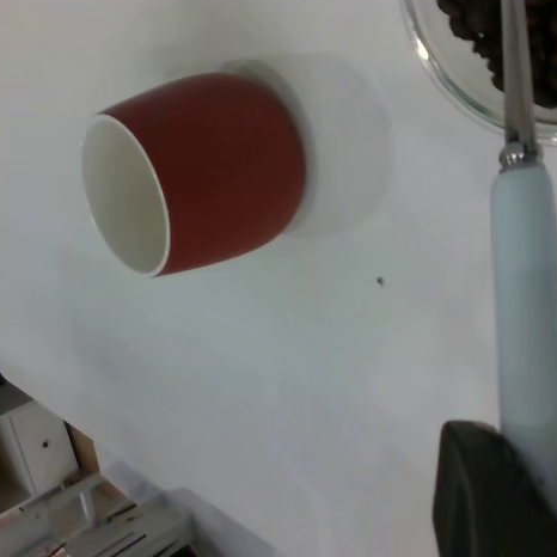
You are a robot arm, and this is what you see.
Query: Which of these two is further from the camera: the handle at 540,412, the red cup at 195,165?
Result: red cup
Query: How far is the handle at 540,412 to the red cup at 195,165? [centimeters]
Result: 23.4
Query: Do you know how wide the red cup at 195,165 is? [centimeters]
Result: 11.2
